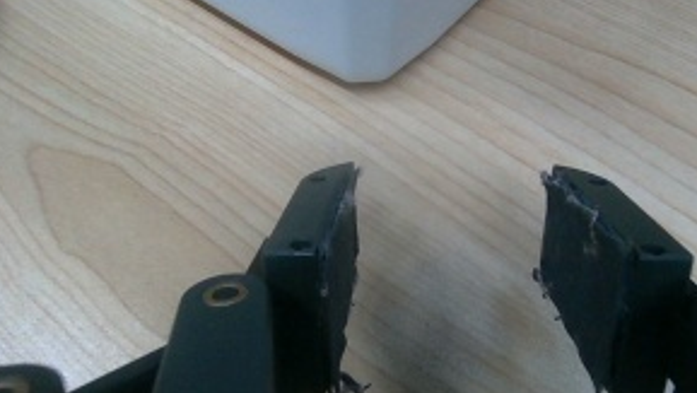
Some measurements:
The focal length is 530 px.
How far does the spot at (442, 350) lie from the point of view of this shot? Approx. 11.1cm.
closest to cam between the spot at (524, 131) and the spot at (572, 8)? The spot at (524, 131).
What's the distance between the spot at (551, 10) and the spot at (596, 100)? Approx. 3.8cm.
